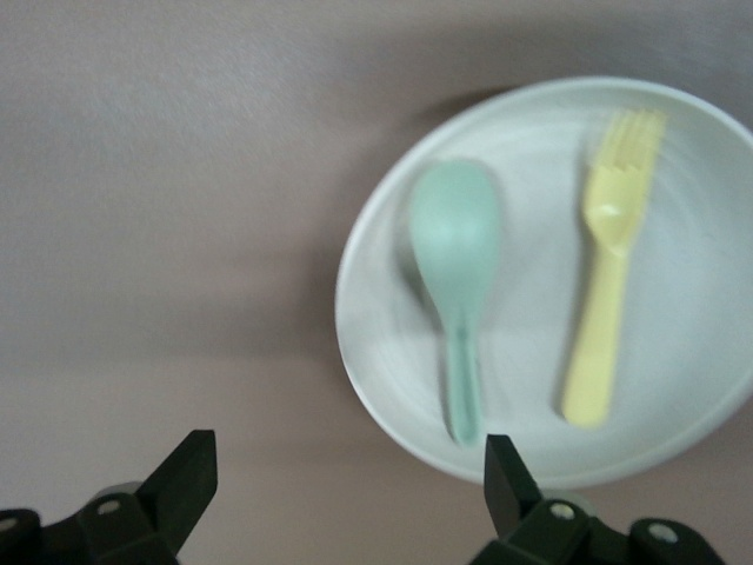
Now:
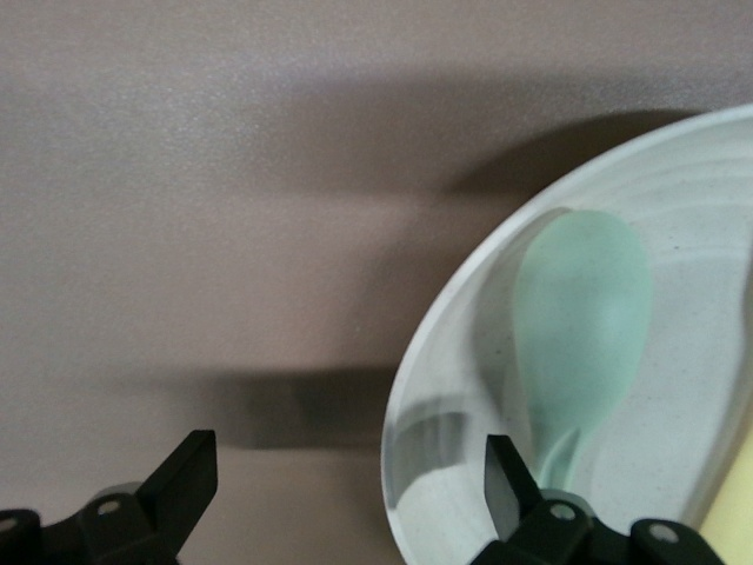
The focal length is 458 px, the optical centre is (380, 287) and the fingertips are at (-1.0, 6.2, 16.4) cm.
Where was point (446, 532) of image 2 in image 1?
[396, 392]
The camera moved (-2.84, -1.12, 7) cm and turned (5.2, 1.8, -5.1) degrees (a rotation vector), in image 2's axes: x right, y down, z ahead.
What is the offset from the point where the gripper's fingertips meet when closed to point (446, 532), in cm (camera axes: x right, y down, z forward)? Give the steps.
Match in image 1: (396, 392)
Lens distortion: small
With the camera's turn undone = (396, 392) rotated by (-5.2, -1.8, 5.1) degrees = (370, 437)
Shift in y = 437 − 532 = -95 px
Pixels from centre = 437 − 287 = 150 px
Depth = (focal length × move down − pixels from centre × move ahead) / shift = (458 × (-1.12) − 150 × 7) / (-95) = (-512.96 − 1050) / (-95) = -1562.96 / (-95) = 16.5 cm
Right of the camera = (x − centre x) × depth / focal length = (446 − 380) × 16.5 / 458 = 2.4 cm
Down from the camera = (y − centre y) × depth / focal length = (532 − 287) × 16.5 / 458 = 8.8 cm
From the fingertips = (right, down, depth) − fingertips = (2.4, 8.8, 16.5) − (-1.0, 6.2, 16.4) = (3.4, 2.6, 0.1) cm
Between the fingers? no
